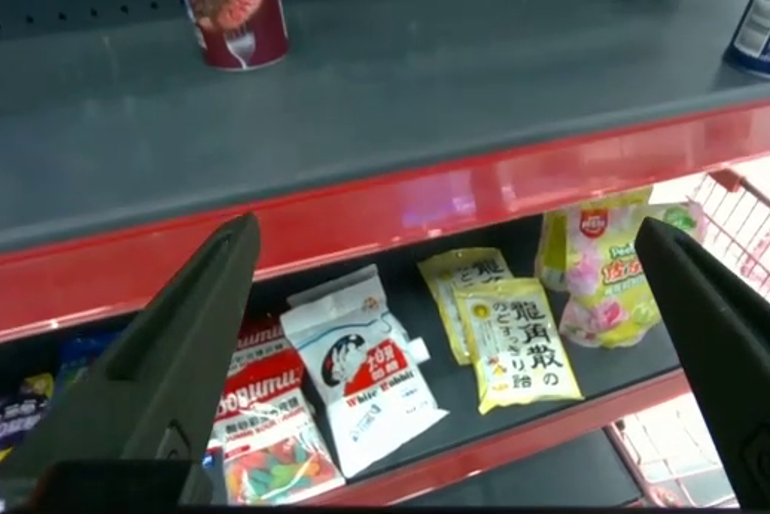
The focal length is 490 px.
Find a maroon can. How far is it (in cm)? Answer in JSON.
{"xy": [234, 8], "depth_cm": 32.0}
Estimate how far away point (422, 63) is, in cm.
34.9
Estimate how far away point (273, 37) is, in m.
0.344
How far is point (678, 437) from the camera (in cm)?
93.3
